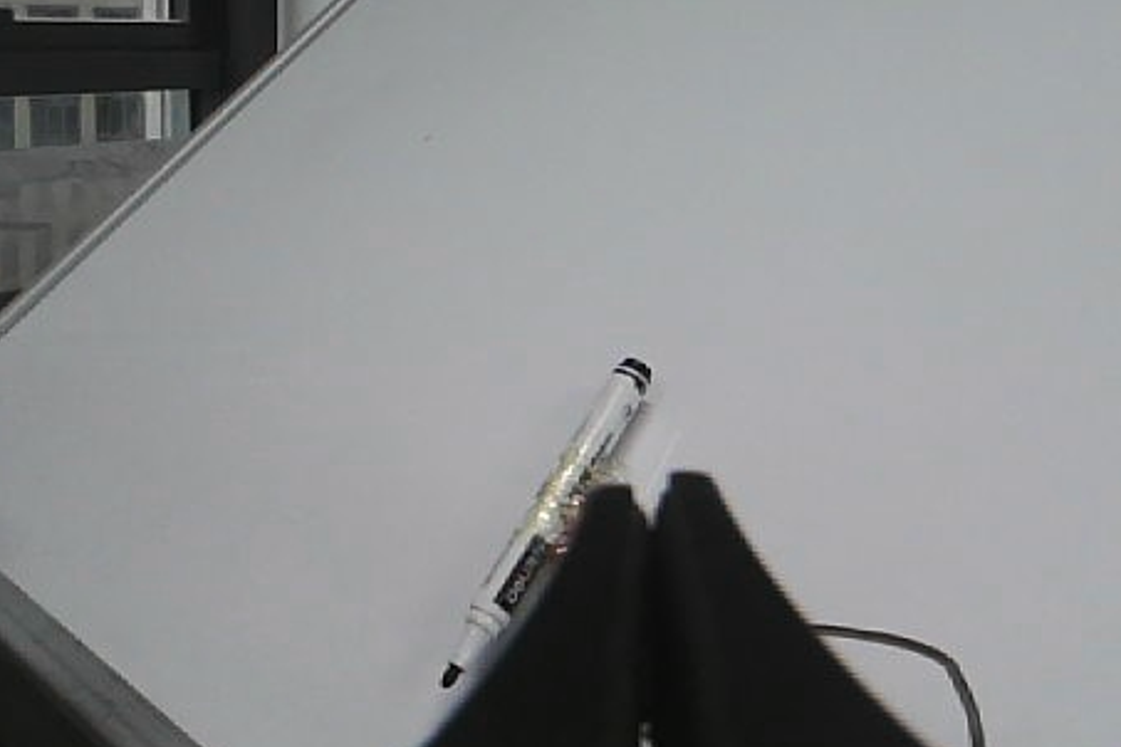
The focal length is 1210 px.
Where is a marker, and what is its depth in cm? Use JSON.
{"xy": [538, 540], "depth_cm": 43.3}
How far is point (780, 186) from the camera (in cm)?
54.4
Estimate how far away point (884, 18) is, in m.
0.597
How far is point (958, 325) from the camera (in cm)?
45.6
